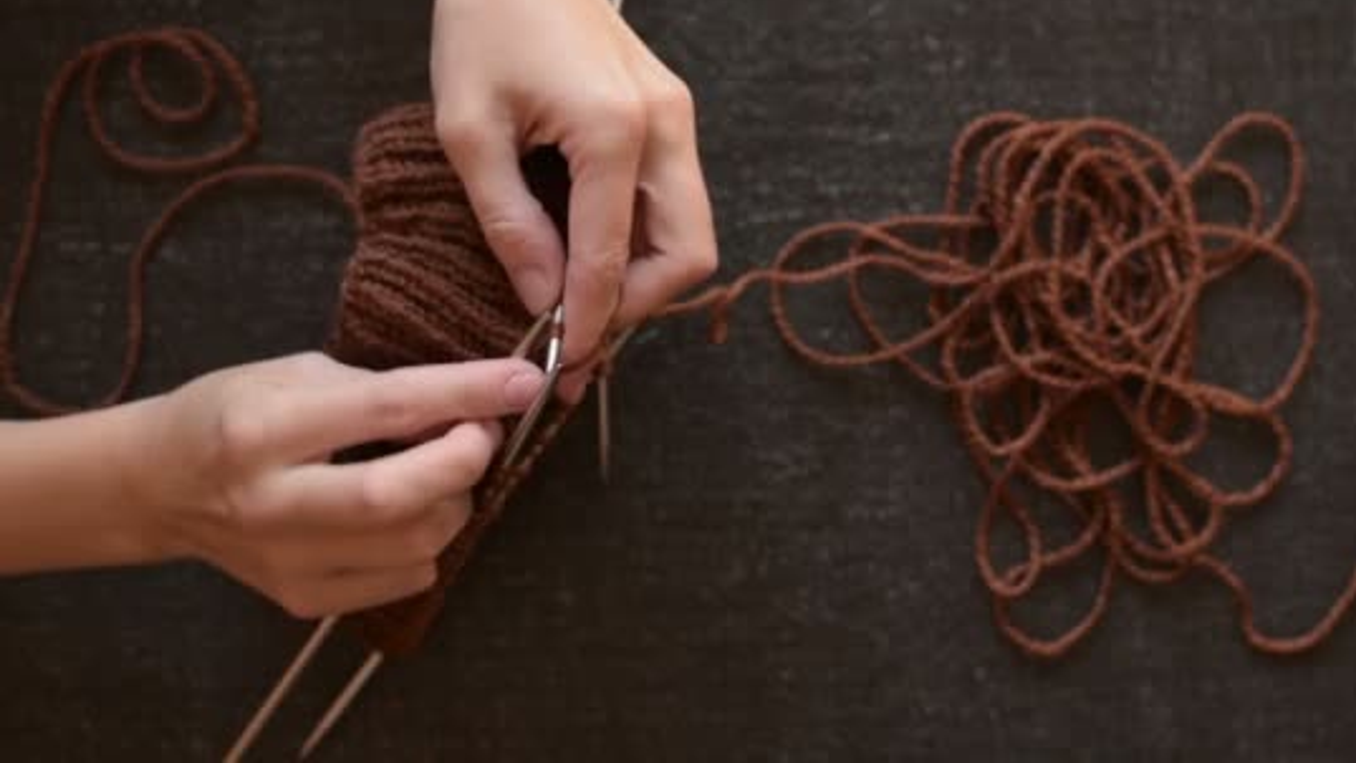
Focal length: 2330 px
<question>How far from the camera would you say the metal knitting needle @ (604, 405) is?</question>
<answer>Approximately 85.1 centimeters.</answer>
